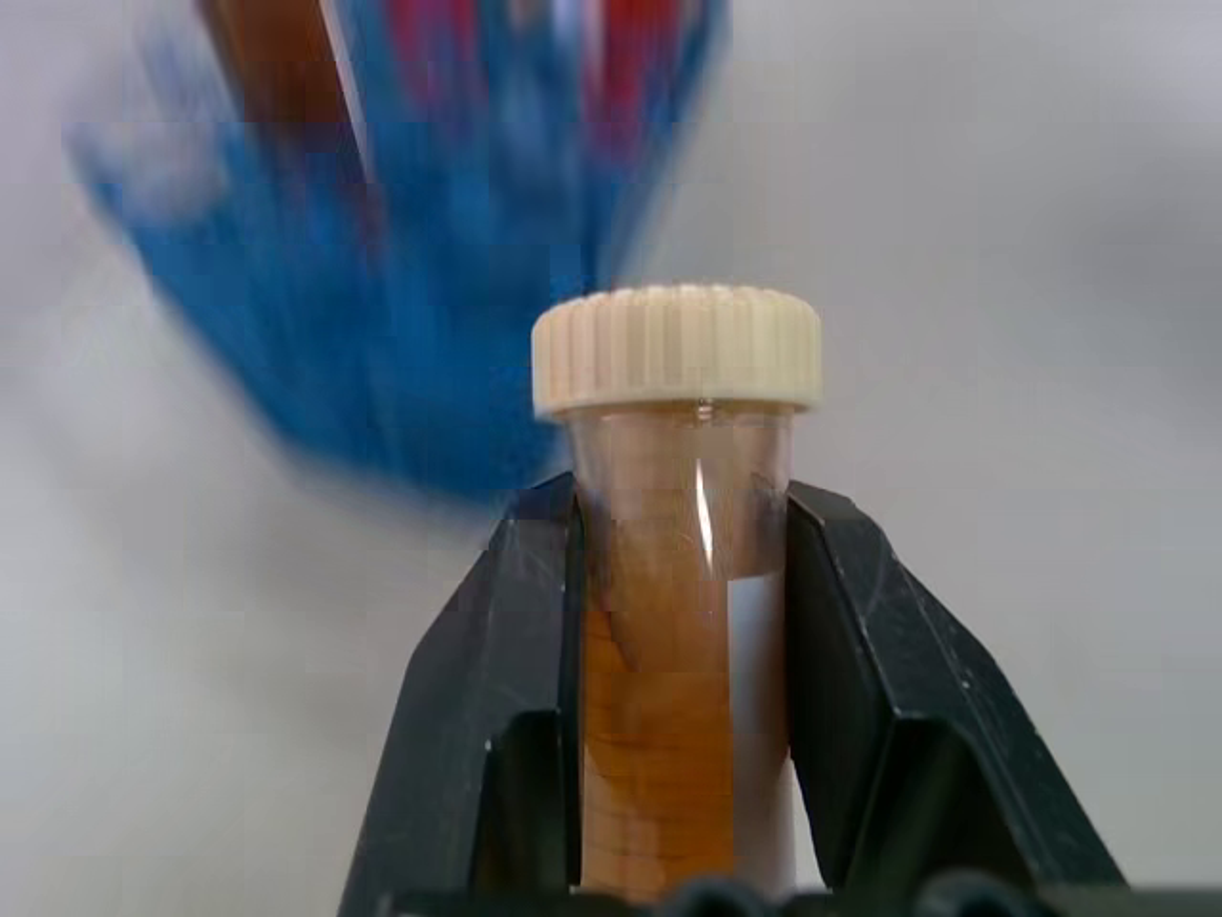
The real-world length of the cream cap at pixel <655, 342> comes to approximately 3.2 centimetres.
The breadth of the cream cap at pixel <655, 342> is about 1.2 centimetres.
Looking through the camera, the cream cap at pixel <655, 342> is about 7.7 centimetres away.
